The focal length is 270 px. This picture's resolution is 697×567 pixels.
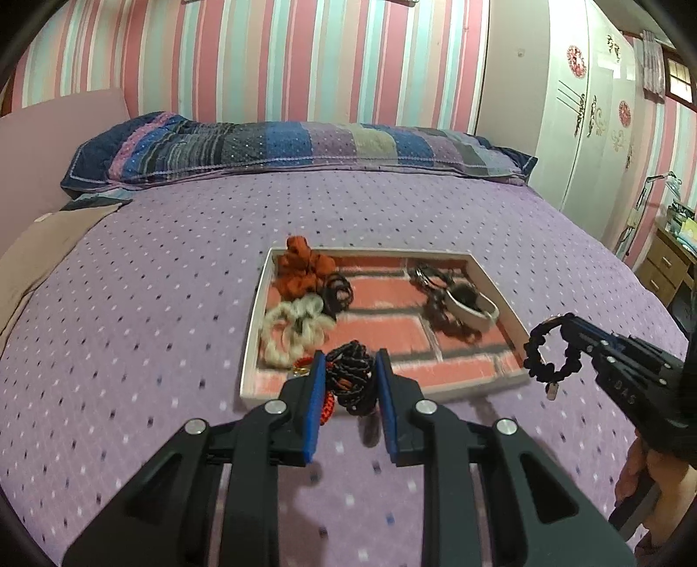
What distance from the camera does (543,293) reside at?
1.343ft

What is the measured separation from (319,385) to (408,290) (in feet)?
1.006

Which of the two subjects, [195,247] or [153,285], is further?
[195,247]

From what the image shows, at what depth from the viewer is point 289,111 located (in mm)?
1241

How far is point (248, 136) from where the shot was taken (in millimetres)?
822

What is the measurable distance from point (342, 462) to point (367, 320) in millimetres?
175

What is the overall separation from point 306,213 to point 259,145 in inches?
18.53

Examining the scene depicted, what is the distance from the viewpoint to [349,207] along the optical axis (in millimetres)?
605

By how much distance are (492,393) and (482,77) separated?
75.81 inches

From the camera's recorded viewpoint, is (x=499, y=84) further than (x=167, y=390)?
Yes

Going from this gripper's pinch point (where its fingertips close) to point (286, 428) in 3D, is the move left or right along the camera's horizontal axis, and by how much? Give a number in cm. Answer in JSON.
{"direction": "left", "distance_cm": 1.8}

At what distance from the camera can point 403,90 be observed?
1.256m

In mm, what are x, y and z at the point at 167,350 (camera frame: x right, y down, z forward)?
(-213, 76, 256)

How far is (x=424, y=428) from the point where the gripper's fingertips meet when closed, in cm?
6.7

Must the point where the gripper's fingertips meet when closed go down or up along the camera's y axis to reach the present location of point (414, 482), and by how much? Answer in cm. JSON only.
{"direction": "down", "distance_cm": 12.9}

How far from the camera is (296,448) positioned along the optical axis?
61mm

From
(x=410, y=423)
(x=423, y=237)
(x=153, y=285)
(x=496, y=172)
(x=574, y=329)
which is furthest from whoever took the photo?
(x=496, y=172)

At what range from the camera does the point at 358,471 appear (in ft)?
0.605

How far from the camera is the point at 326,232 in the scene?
496mm

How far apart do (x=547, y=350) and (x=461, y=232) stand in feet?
1.103

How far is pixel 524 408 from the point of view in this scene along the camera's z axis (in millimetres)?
232

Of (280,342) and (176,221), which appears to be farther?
(176,221)

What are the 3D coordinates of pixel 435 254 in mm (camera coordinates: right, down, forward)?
(140, -52, 416)

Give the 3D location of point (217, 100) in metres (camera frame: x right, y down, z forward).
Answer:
(-0.734, -1.030, 1.096)

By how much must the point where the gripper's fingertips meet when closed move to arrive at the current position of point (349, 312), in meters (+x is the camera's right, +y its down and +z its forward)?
(0.000, -0.002, 0.206)

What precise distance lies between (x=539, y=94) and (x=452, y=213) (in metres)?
1.085

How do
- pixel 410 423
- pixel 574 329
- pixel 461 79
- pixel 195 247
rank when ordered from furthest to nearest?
pixel 461 79 > pixel 195 247 > pixel 574 329 > pixel 410 423
